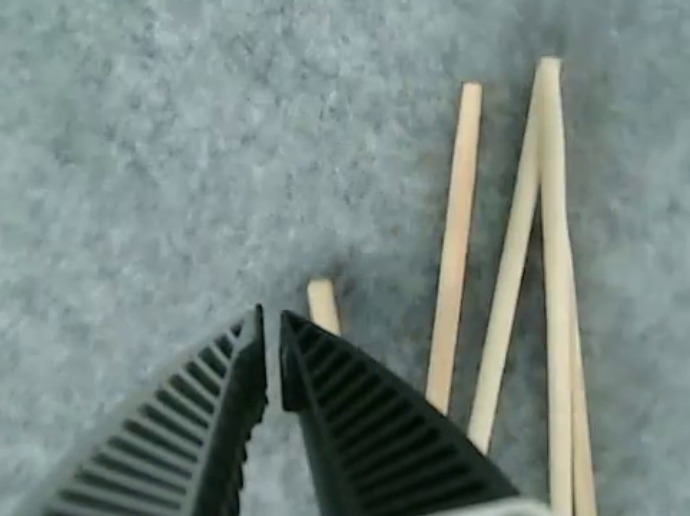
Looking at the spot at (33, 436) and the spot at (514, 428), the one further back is the spot at (514, 428).
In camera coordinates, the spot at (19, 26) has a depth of 13.8 cm.
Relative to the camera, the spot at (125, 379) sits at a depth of 15.3 cm.
